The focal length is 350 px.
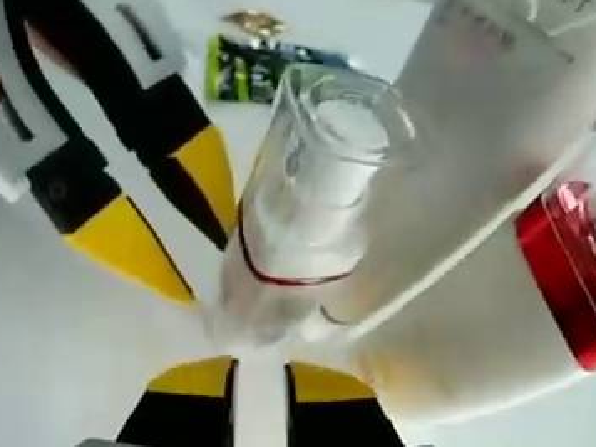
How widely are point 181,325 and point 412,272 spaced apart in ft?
0.327

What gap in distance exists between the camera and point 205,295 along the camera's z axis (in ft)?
0.508

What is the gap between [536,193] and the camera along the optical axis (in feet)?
0.200

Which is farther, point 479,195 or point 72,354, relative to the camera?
point 72,354

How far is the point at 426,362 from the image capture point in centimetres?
8.5

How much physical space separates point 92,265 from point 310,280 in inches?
4.56

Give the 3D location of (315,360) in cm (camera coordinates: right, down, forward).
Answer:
(0.9, 6.2, 15.2)

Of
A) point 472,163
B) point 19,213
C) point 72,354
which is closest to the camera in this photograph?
point 472,163

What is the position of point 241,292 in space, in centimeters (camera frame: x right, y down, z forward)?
(-1.5, 1.9, 9.6)

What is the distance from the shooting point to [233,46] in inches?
11.42

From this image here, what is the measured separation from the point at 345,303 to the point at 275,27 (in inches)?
12.81

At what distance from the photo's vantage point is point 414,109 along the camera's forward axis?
3.31 inches

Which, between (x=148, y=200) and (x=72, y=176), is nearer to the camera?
(x=72, y=176)

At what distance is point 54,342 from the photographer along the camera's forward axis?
118mm

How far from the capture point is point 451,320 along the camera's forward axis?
76 millimetres

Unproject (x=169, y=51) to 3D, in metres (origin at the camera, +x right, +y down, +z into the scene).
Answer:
(-0.044, -0.060, 0.108)

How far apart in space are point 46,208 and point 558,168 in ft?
0.408

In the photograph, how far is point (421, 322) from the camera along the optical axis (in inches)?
3.48

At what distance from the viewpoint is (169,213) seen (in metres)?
0.174

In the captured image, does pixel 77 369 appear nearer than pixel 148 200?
Yes

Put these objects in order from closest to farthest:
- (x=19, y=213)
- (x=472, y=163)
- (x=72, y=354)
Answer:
(x=472, y=163) → (x=72, y=354) → (x=19, y=213)
